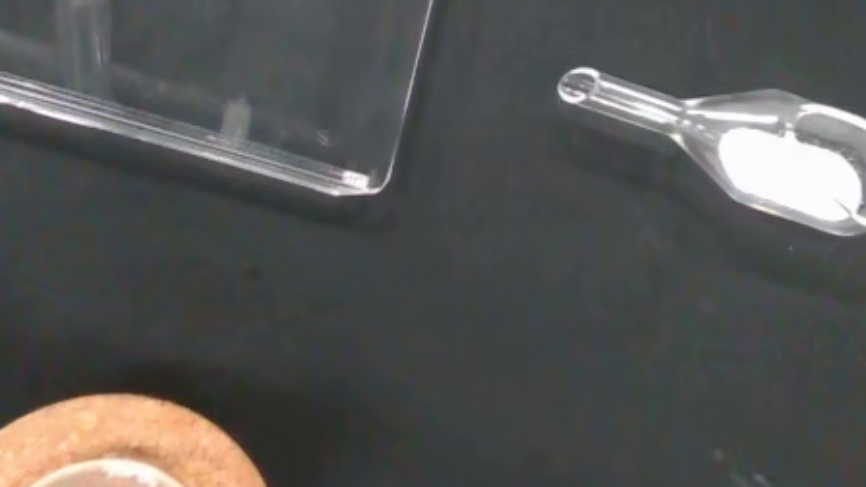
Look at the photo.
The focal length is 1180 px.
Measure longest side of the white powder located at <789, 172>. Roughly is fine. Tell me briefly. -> The estimated length of the white powder located at <789, 172> is 5cm.
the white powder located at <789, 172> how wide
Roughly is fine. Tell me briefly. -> The white powder located at <789, 172> is approximately 2cm in width.
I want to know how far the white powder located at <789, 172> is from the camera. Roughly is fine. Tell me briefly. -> The camera sees the white powder located at <789, 172> at a depth of 35cm.
